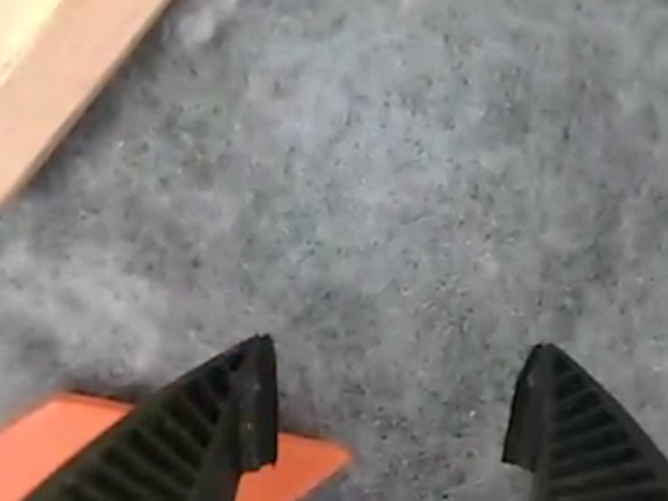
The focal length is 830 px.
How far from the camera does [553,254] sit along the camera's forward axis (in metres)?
0.147

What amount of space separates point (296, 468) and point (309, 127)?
0.189ft

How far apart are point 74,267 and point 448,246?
0.205 feet

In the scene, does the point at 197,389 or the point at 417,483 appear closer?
the point at 197,389

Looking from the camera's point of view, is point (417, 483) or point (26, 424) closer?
point (26, 424)

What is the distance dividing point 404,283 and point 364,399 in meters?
0.022

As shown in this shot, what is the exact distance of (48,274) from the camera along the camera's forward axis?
131mm

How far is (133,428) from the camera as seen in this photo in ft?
0.339

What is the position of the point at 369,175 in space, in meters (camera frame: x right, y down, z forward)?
(0.006, -0.013, 0.139)

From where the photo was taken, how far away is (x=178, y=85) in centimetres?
13.0

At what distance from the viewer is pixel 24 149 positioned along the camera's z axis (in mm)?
118

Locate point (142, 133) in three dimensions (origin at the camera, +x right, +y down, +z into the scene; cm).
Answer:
(-3.0, -1.9, 13.0)

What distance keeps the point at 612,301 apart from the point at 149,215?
8.4 centimetres

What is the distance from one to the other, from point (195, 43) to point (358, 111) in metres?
0.028

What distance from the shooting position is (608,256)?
0.490ft

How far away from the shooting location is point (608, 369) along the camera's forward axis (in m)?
0.152

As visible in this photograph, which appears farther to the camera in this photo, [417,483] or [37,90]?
[417,483]

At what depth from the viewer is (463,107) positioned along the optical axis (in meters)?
0.140

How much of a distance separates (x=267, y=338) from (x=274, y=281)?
11 millimetres

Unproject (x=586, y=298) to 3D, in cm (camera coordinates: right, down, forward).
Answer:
(4.6, 0.9, 15.0)

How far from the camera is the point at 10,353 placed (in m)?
0.131
